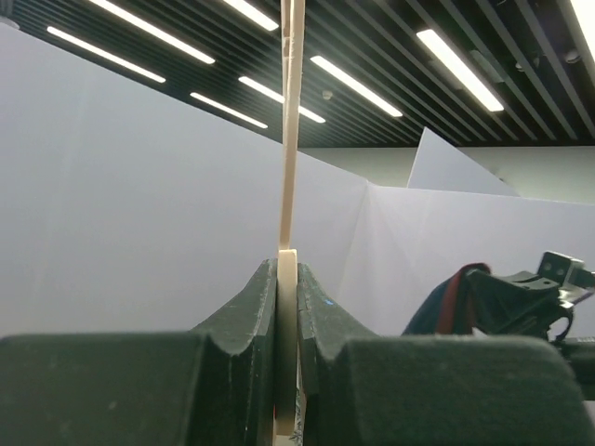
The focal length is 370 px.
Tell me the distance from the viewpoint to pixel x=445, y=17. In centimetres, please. Close to 215.0 cm.
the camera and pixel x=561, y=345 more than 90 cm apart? nope
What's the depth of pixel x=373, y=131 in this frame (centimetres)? Approximately 399.1 cm.
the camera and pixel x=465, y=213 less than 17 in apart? nope
